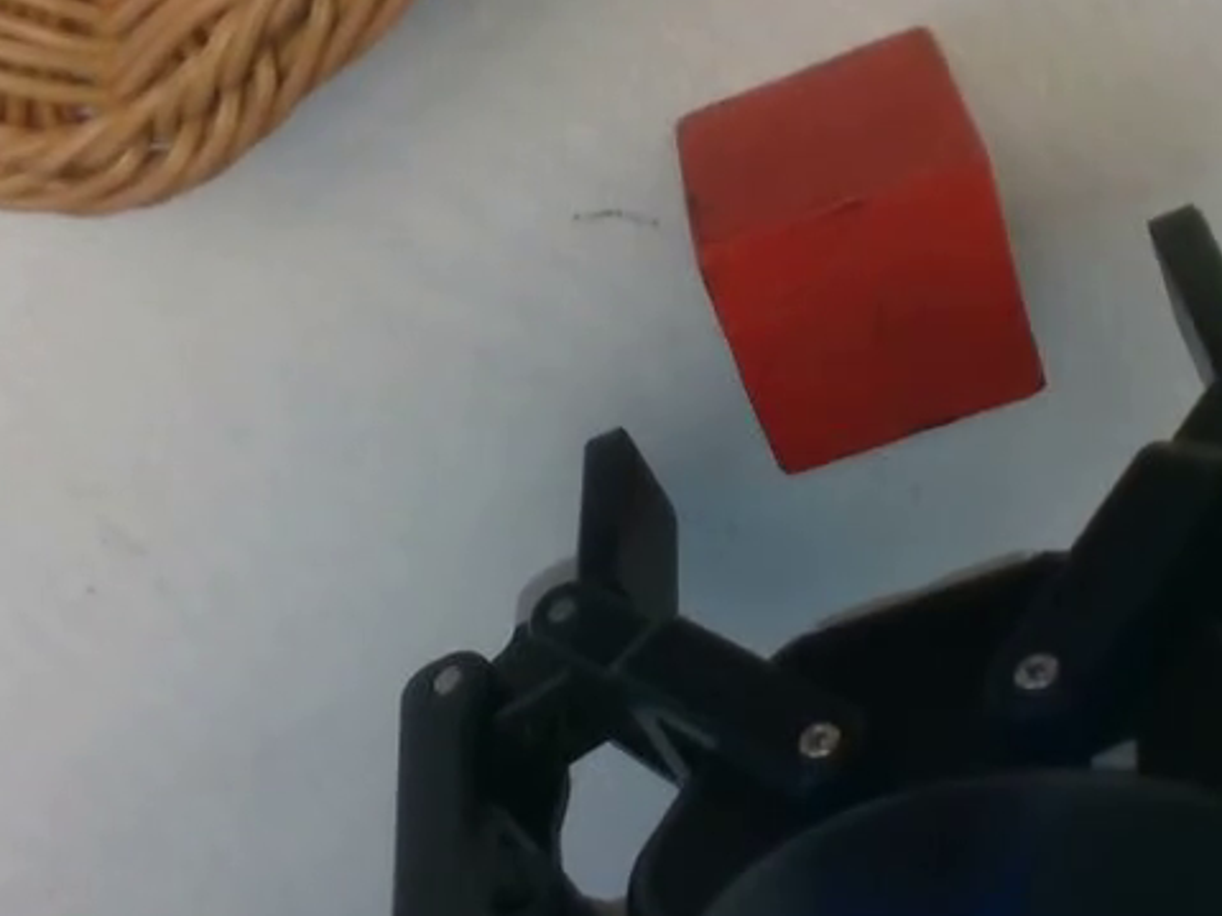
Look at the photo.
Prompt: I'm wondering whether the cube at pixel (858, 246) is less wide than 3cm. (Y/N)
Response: N

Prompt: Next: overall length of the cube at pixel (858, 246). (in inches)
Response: 2.6

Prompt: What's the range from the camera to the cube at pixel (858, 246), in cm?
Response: 24.6

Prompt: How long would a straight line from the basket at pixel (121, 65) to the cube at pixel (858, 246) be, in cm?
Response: 11.0

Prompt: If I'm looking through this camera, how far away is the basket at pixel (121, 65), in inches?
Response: 8.4

